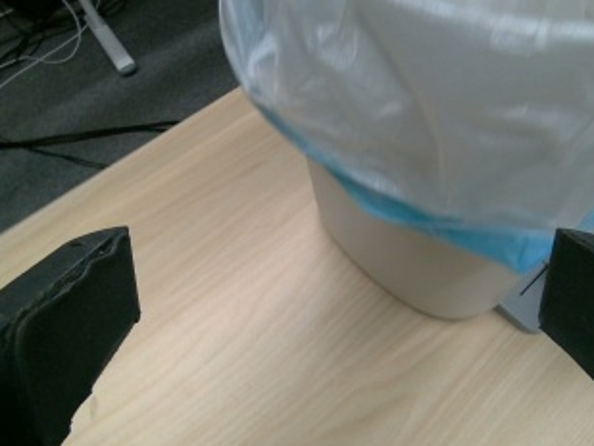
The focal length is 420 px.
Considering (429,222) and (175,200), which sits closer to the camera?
(429,222)

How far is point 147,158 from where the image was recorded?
0.448 metres

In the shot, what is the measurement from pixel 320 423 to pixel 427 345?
3.74 inches

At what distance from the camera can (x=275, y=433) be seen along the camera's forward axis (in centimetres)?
28.6

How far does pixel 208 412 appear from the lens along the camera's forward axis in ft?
0.983

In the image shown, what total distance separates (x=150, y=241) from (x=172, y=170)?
0.279 feet

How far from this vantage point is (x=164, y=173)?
0.432 metres

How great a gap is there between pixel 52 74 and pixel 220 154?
1638 mm

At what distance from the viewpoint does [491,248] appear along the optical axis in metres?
0.159

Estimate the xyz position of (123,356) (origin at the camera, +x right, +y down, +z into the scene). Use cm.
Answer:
(-13.7, 10.6, 33.1)

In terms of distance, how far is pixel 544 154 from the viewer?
13.1cm

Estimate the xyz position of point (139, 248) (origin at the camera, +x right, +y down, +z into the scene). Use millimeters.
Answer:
(-145, 24, 385)

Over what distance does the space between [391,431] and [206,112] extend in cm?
36.9

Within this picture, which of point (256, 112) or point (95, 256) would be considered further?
point (256, 112)

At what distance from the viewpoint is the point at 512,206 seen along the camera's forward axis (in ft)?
0.490

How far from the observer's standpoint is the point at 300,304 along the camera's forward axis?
334 mm

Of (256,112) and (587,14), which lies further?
(256,112)

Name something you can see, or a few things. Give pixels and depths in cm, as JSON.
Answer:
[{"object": "bag", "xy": [470, 97], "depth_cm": 12.7}]
